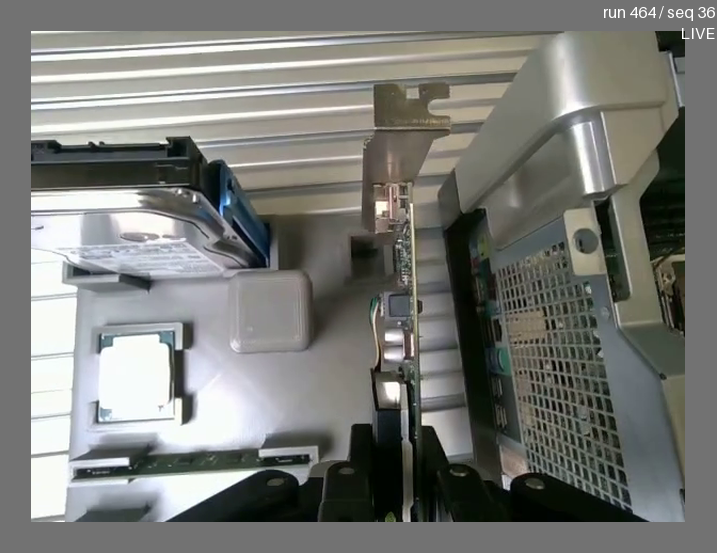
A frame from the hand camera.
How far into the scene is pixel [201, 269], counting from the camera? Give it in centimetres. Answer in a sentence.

The camera is separated from pixel [201, 269] by 25.3 centimetres.

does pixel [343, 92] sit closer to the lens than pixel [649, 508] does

no

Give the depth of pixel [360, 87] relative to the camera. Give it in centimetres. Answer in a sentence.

Looking through the camera, pixel [360, 87] is about 32.4 centimetres away.

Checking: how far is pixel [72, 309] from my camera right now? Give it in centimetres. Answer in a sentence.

The distance between the lens and pixel [72, 309] is 28.9 centimetres.

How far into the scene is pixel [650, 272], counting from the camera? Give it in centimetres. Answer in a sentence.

The estimated depth of pixel [650, 272] from the camera is 14.7 centimetres.

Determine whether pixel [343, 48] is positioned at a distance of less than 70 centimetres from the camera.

yes

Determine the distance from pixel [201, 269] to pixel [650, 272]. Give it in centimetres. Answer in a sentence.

Going straight from pixel [201, 269] to pixel [650, 272] covers 22.5 centimetres.

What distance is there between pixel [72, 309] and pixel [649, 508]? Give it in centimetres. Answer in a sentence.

The real-world distance between pixel [72, 309] and pixel [649, 508] is approximately 33.6 centimetres.

